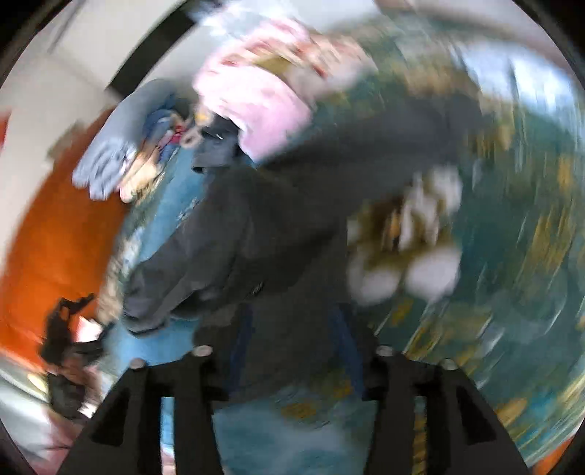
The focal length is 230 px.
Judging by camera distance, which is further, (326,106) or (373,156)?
(326,106)

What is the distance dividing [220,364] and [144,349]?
423mm

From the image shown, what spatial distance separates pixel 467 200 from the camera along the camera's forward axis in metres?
0.156

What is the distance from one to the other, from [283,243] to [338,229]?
0.191 ft

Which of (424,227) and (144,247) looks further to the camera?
(144,247)

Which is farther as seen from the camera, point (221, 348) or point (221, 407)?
point (221, 407)

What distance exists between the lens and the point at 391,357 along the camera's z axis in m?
0.070

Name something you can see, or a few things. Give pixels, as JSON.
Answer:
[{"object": "orange headboard", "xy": [48, 219]}]

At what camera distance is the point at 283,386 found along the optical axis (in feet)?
0.598

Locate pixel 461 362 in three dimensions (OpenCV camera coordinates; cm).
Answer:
(12.3, 8.1, 11.2)

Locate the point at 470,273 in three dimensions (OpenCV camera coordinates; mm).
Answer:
(141, 18, 135)

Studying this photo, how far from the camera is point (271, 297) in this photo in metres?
0.230

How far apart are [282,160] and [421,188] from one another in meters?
0.201

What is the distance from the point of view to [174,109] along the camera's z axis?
99.3cm

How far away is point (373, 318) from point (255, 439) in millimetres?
175

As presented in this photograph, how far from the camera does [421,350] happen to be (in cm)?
13.4

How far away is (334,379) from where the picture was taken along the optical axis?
16.2cm

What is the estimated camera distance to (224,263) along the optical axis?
0.796 ft
